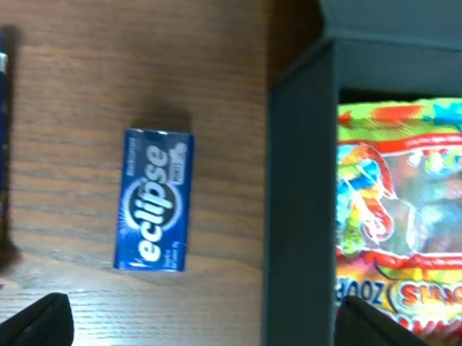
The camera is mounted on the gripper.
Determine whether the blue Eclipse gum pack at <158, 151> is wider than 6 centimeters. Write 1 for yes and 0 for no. 0
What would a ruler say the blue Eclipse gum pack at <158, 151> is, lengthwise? About 7.5 centimeters, I think.
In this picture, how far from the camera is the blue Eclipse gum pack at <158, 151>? I'd say 20.3 centimeters.
